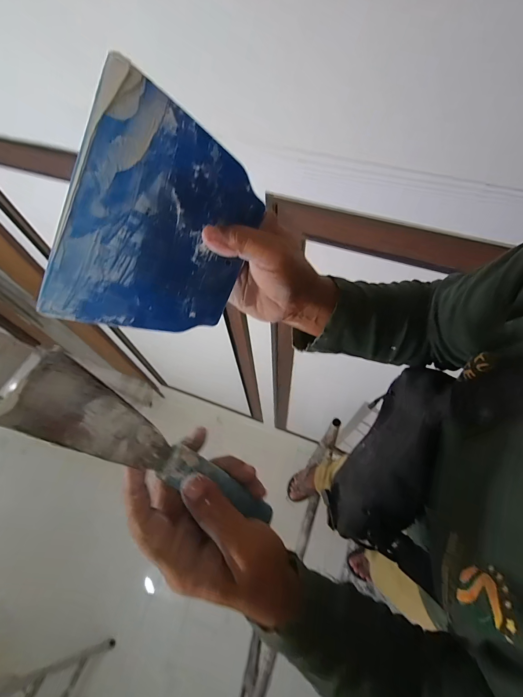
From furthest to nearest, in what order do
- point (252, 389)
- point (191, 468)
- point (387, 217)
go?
point (252, 389) > point (387, 217) > point (191, 468)

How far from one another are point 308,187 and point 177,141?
0.490 m

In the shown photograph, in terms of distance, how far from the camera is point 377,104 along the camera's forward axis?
0.463 metres

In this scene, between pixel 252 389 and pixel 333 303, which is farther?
pixel 252 389

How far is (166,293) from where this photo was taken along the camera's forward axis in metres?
0.249

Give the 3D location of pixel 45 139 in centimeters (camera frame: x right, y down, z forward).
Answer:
(-70.9, -68.5, 102.4)

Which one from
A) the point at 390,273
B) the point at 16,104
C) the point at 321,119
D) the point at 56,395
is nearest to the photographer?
the point at 56,395

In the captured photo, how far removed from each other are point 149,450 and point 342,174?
1.968ft

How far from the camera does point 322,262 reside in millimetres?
756

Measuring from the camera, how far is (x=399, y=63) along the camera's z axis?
400 millimetres

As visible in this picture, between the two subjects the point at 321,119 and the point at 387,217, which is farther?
the point at 387,217

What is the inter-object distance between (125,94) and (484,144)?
526 millimetres

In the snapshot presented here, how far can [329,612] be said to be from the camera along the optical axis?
0.821 feet

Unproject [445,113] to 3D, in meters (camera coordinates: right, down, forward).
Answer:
(0.265, -0.339, 0.449)

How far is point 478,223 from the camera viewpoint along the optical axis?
22.56 inches

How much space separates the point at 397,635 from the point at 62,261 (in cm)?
40.7

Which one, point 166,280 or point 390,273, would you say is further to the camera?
point 390,273

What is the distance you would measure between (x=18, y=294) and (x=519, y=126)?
99.31 inches

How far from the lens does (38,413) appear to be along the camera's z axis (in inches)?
6.33

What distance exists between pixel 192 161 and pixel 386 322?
0.238 metres

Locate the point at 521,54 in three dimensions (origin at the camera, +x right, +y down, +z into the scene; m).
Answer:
(0.302, -0.341, 0.361)

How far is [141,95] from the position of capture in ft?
0.650

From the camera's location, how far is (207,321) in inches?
10.68
